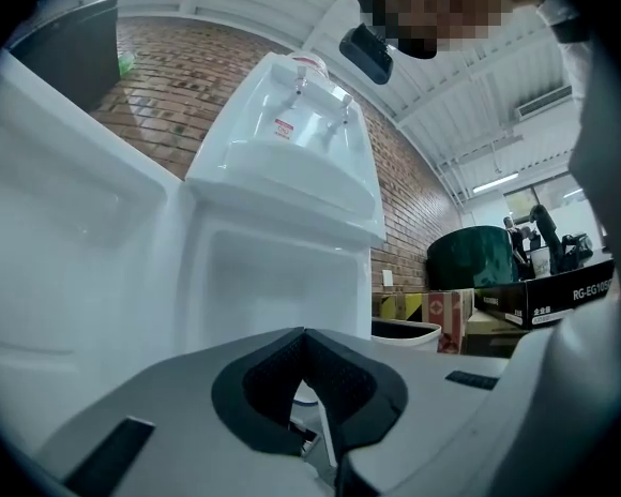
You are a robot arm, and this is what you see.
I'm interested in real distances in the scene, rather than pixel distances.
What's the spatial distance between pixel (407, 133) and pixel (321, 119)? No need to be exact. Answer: about 2721 millimeters
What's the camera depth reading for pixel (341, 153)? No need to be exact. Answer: about 292 millimeters
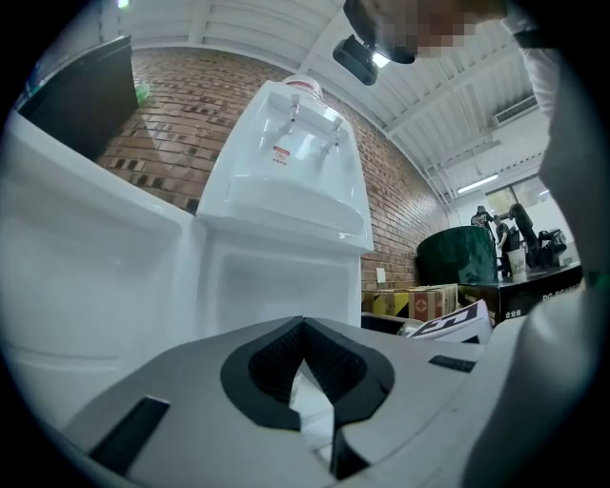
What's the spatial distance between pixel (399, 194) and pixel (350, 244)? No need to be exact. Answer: about 1479 millimeters
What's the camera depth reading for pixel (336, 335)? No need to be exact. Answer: about 75 millimeters
